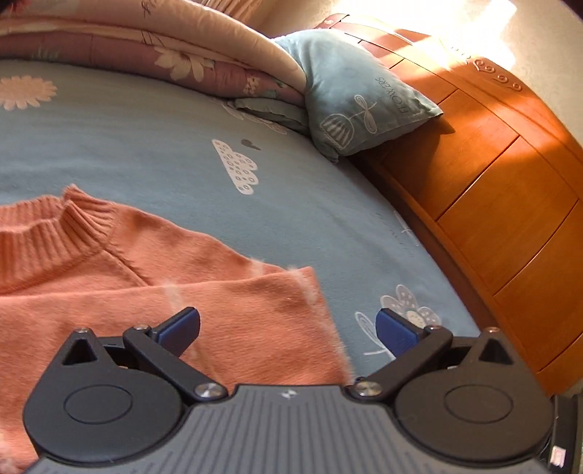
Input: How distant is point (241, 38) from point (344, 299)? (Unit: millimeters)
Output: My estimate is 622 mm.
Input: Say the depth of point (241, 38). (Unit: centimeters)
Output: It's roughly 50.5 cm from the lens.
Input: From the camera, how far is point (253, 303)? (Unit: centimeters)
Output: Estimated at 20.4 cm.
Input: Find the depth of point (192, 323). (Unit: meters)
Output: Its depth is about 0.125 m.
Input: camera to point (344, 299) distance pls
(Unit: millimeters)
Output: I'd estimate 308 mm.
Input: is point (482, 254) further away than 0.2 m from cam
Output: Yes
